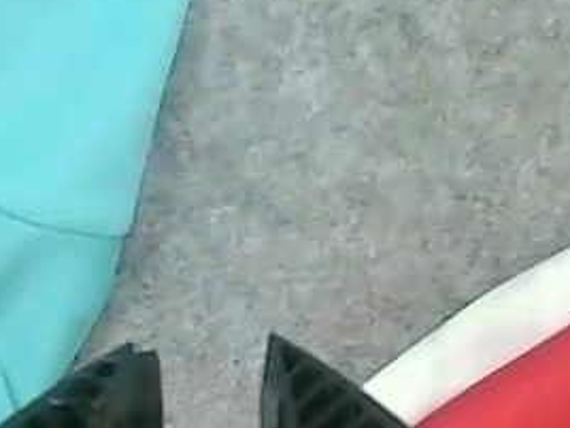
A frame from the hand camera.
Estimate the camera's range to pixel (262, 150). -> Roughly 216 mm.
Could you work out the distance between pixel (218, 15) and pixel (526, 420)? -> It's about 110 mm.
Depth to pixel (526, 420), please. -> It's 213 mm away.
